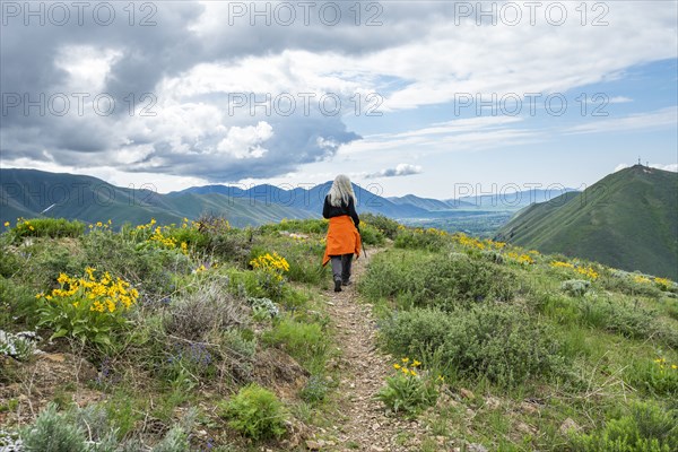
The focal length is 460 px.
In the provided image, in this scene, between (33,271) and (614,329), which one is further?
(614,329)

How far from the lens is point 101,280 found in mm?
5660

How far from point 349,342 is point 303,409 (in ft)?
8.79

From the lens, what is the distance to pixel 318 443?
4.48m

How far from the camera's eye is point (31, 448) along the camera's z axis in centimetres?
296

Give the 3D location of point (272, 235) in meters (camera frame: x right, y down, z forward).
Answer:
(-2.27, 0.33, 15.95)

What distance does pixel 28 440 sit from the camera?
9.77ft

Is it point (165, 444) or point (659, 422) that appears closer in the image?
point (165, 444)

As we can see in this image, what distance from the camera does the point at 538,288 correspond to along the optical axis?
10602mm

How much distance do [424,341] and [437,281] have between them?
2616mm

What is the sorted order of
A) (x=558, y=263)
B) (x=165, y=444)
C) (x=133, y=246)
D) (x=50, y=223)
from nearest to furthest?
1. (x=165, y=444)
2. (x=133, y=246)
3. (x=50, y=223)
4. (x=558, y=263)

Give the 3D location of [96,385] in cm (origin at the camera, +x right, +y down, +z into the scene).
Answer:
(-226, 149, 433)

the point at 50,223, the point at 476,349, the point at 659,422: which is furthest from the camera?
the point at 50,223

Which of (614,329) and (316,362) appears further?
(614,329)

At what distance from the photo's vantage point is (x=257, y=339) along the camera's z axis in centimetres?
599

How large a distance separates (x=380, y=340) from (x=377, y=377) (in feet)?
3.85

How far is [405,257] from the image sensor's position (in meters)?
13.5

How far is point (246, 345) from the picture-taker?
5.41 m

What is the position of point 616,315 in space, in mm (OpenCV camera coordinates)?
(5261, 1704, 8805)

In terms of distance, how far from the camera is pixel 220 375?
489 centimetres

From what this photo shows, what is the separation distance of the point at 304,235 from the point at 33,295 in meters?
11.8

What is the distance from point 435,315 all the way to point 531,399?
1880 millimetres

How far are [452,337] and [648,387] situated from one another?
2.65m
